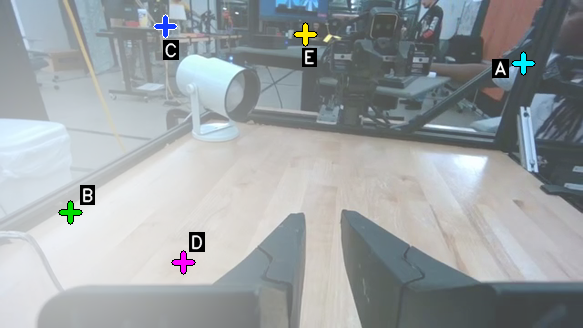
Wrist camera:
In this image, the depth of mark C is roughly 352.9 cm.
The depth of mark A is 64.0 cm.
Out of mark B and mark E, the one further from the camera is mark E.
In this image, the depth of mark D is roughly 31.2 cm.
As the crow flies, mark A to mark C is 384.0 cm.
